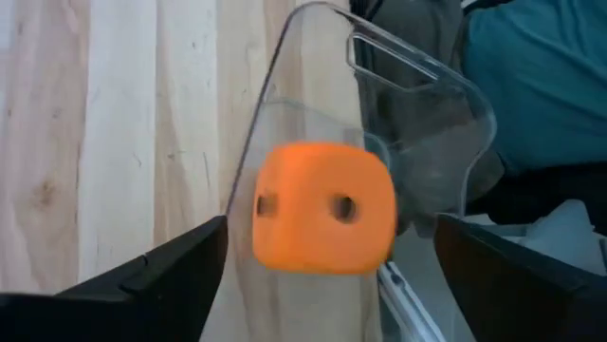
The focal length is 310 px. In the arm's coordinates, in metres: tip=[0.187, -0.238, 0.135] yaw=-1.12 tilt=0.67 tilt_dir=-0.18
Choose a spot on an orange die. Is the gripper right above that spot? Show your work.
Orange die: pixel (322, 206)
Going straight down, the gripper lands at: (267, 228)
Offset right in the picture ≈ 0.029 m
Offset up in the picture ≈ 0.012 m
Picture right, in the arm's axes = (cos(yaw), sin(yaw)) = (cos(-1.12), sin(-1.12)) = (0.436, -0.900)
Picture up, in the arm's axes = (-sin(yaw), cos(yaw)) = (0.900, 0.436)
Move = offset right * picture right + offset up * picture up = 0.029 * (0.436, -0.900) + 0.012 * (0.900, 0.436) = (0.023, -0.021) m
Goal = tip + move = (0.187, -0.238) + (0.023, -0.021) = (0.210, -0.259) m
Length of the move = sqrt(0.023^2 + (-0.021)^2) = 0.031 m
Lined up (within 0.02 m)? 0.031 >= 0.02, so no
